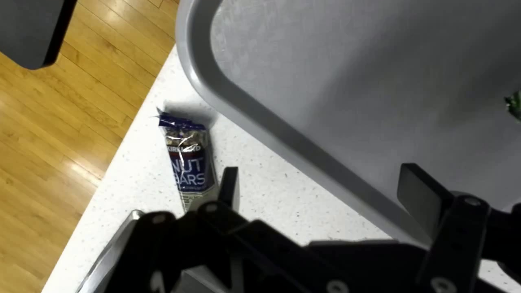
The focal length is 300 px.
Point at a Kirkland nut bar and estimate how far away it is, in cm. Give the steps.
Position in the image: (185, 132)
Endpoints: (171, 162), (210, 150)
Size in the image = √((210 − 171)² + (162 − 150)²) = 41 px
True size ≈ 3.4 cm
Distance = focal length × true size / size in the image = 300 × 3.4 / 41 = 24.9 cm
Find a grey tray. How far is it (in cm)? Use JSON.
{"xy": [364, 82], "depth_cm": 21.2}
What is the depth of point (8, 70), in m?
1.354
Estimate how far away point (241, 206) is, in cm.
28.3
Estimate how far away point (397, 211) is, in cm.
24.5
